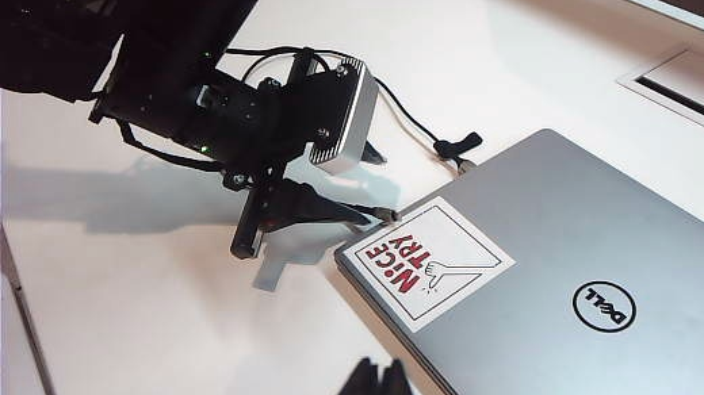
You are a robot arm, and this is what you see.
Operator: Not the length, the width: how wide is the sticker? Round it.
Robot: approx. 3 inches
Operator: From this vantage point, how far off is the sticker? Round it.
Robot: approx. 17 inches
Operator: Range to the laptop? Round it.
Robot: approx. 16 inches
